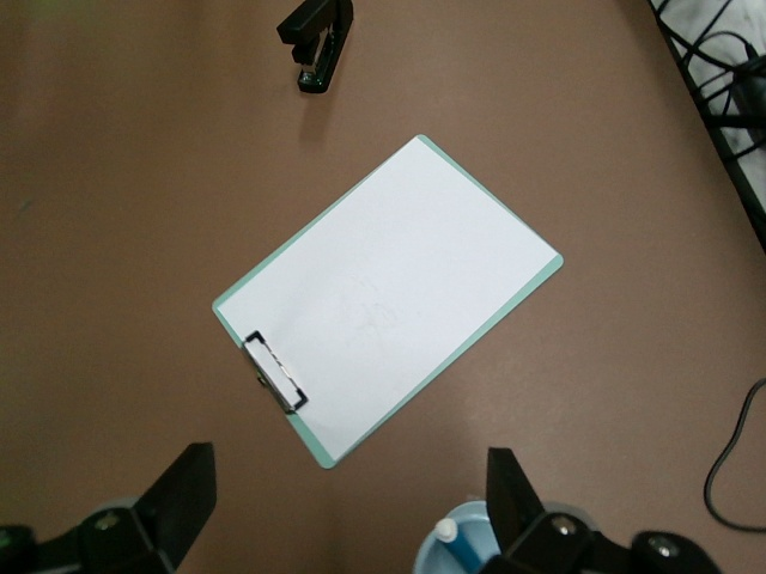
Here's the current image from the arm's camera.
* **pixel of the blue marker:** (x=461, y=543)
